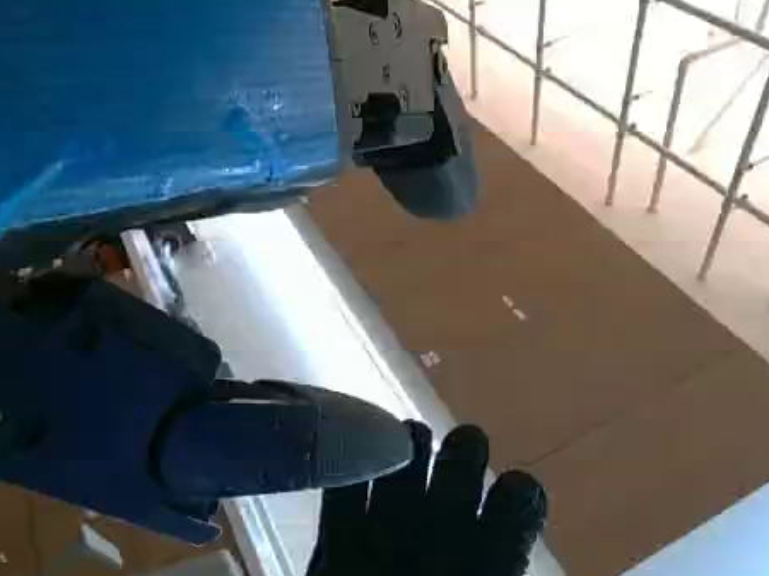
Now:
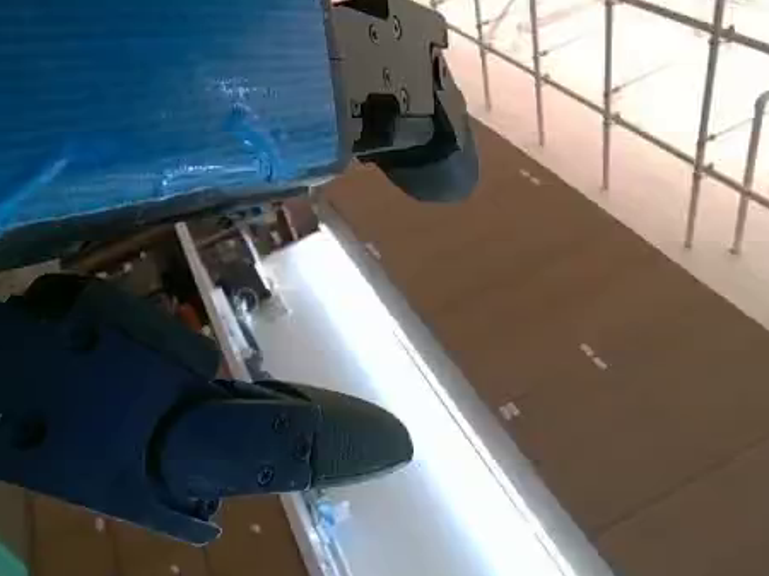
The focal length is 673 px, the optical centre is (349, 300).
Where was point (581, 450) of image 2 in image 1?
[498, 398]
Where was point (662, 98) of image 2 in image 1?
[591, 54]
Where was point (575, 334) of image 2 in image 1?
[497, 287]
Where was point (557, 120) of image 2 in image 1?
[490, 72]
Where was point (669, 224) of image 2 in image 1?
[591, 182]
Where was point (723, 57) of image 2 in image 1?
[651, 16]
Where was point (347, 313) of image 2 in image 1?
[274, 260]
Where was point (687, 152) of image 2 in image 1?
[612, 111]
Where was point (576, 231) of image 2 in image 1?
[503, 184]
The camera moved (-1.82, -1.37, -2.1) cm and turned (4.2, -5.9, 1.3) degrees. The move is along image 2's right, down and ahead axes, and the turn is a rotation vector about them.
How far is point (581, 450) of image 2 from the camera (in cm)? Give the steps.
Same point in image 1: (498, 398)
Lens distortion: small
With the camera's turn undone = (498, 398) rotated by (-4.2, 5.9, -1.3) degrees = (578, 448)
Parallax in x = 578 − 581 = -3 px, too small to triangulate
Estimated depth ≈ 200.9 cm
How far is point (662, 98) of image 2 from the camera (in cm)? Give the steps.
Same point in image 1: (591, 54)
Lens distortion: small
With the camera's turn undone = (591, 54) rotated by (-4.2, 5.9, -1.3) degrees = (660, 93)
Parallax in y = 93 − 98 = -5 px, too small to triangulate
Estimated depth ≈ 311.0 cm
